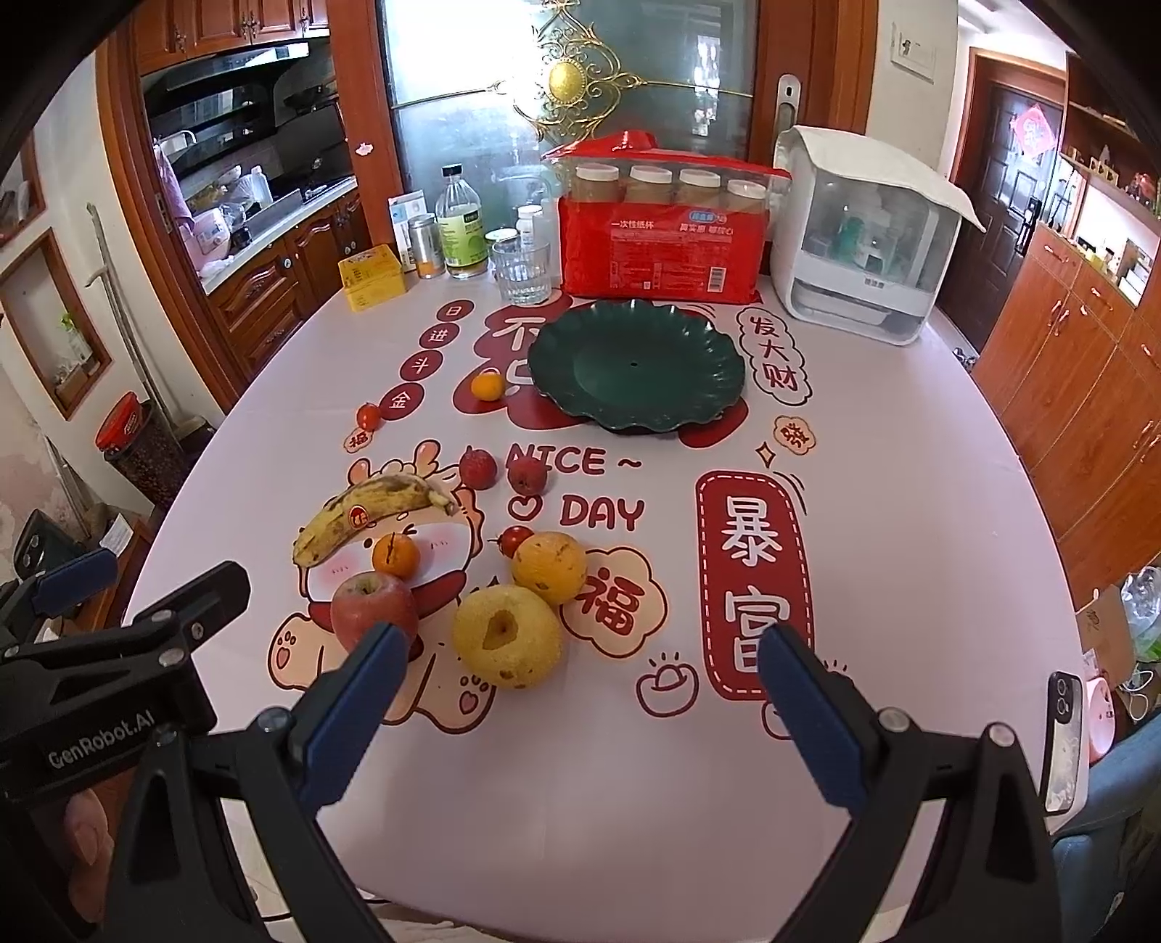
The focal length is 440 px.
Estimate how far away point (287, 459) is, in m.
0.43
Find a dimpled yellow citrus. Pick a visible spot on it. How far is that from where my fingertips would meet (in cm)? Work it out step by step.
Where the fingertips would meet: at (586, 621), depth ≈ 12.9 cm
Dimpled yellow citrus: at (550, 564), depth ≈ 29.2 cm
Ahead = object depth − fingertip depth = 29.2 − 12.9 = 16.3 cm
Right of the fingertips ≈ -2.2 cm
Down from the fingertips ≈ 0.7 cm
Straight-line distance = √(ahead² + right² + down²) = √(16.3² + (-2.2)² + 0.7²) = 16.5 cm
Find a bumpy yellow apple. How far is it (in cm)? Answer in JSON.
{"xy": [506, 633], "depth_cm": 26.5}
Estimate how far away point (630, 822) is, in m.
0.23
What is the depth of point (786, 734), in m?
0.26
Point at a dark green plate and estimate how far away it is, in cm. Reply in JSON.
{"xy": [622, 365], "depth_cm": 48.2}
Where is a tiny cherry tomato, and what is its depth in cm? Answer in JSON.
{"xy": [368, 417], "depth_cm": 43.1}
